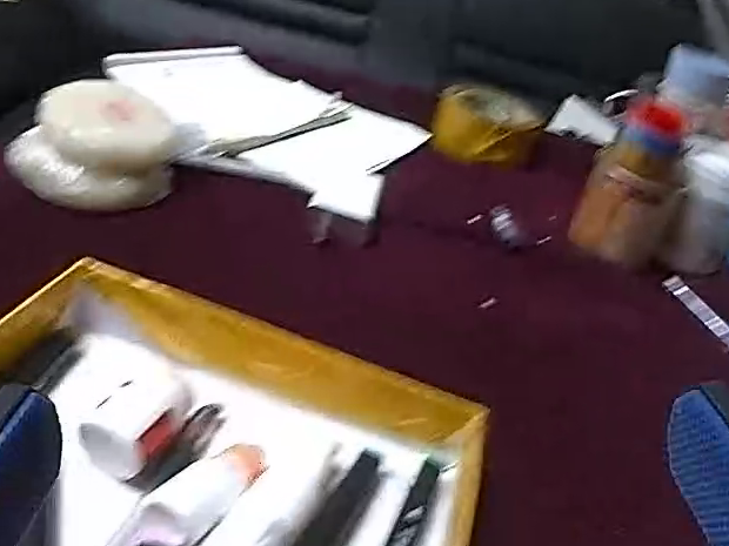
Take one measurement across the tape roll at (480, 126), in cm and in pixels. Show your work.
True span ≈ 10.9 cm
Edges: (433, 115), (537, 138)
Span in the image = sqrt((537 - 433)^2 + (138 - 115)^2) = 107 px
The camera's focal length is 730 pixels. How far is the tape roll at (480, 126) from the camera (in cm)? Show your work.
Distance = focal length * true span / span in the image = 730 * 10.9 / 107 = 74.4 cm
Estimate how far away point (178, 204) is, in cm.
52.5
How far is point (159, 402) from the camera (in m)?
0.309
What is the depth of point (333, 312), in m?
0.460
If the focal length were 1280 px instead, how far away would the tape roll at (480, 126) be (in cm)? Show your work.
Distance = focal length * true span / span in the image = 1280 * 10.9 / 107 = 130.4 cm
